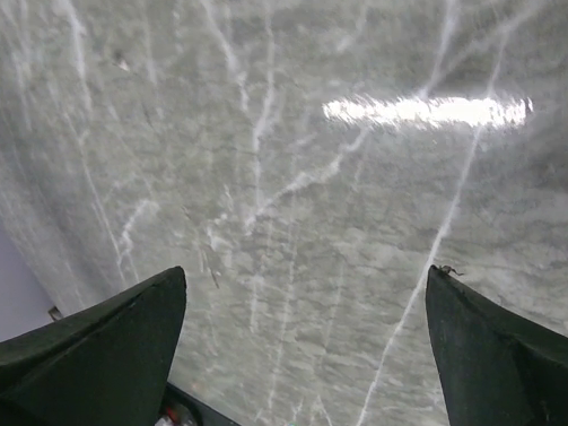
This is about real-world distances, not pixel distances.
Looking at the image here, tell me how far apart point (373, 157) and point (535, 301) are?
0.093m

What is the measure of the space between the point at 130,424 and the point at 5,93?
1.306 ft

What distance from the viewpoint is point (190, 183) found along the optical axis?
300 millimetres

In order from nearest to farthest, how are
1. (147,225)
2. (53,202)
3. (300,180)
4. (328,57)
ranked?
(328,57) < (300,180) < (147,225) < (53,202)

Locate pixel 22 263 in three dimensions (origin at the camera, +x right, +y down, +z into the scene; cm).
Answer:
(-43.5, 8.5, 76.8)

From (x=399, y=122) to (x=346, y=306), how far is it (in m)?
0.128

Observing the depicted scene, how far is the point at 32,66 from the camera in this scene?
35.0 cm

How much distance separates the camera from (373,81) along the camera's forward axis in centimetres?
17.5

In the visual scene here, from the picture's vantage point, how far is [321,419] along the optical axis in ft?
1.225

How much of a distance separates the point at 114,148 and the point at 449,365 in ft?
0.968

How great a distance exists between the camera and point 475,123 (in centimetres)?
15.8

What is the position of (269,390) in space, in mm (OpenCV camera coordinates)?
(-13, 164, 408)

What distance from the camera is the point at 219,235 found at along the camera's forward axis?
31.3cm

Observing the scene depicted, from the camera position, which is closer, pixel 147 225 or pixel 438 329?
pixel 438 329

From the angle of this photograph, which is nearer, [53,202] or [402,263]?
[402,263]

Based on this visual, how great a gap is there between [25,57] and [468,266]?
0.347m

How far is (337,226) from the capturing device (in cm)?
23.3

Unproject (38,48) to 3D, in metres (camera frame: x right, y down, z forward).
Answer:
(-0.173, -0.117, 0.329)

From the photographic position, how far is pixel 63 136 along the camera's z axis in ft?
1.254

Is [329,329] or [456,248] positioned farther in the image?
[329,329]

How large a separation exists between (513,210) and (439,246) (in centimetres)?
4.0

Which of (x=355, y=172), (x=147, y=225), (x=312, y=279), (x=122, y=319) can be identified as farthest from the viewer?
(x=147, y=225)

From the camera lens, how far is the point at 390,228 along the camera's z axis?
8.30 inches
